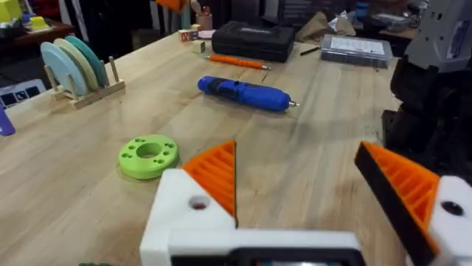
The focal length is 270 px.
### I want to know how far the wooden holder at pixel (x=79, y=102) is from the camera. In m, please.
0.542 metres.

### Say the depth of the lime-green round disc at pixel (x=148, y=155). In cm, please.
43.2 centimetres.

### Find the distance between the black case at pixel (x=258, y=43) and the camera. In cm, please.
76.3 centimetres.

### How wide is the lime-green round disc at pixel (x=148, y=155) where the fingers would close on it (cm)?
8.7 centimetres.

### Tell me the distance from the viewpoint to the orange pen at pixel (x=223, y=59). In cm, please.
75.8 centimetres.

